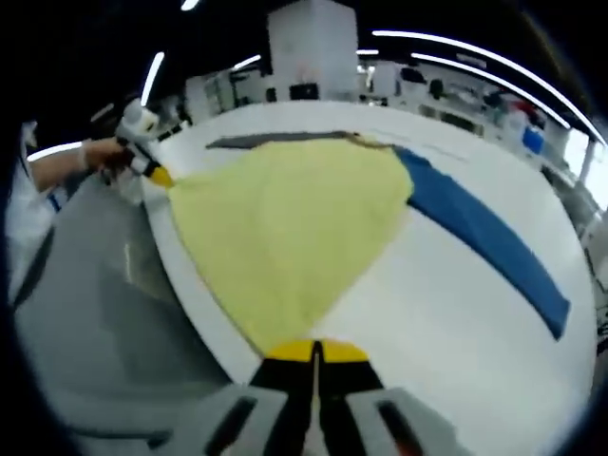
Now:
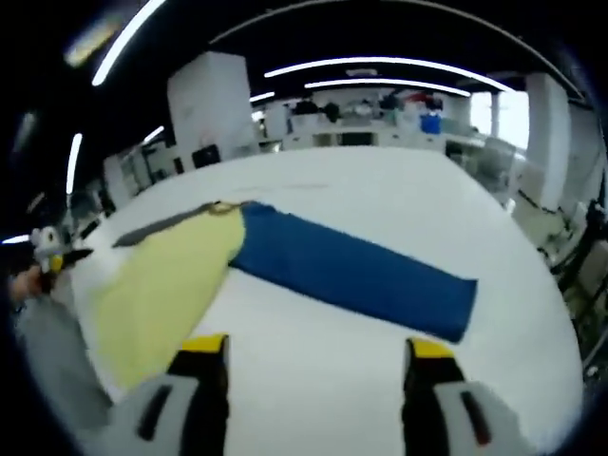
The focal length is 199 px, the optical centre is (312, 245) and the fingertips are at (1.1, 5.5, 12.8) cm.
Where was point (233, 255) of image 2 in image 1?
[406, 193]
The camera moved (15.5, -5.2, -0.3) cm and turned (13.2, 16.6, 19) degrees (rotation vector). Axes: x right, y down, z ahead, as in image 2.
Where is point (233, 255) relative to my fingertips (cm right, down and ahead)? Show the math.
Same point in image 1: (406, 193)
Lens distortion: too large to triangulate
Depth by eye ≈ 28.1 cm
Right of the camera ≈ -11.9 cm
Down from the camera ≈ 1.5 cm
Offset = (right, down, depth) - fingertips = (-11.9, 1.5, 28.1) - (1.1, 5.5, 12.8) = (-13.0, -4.0, 15.3) cm
Would the fingertips close on that exact spot? no
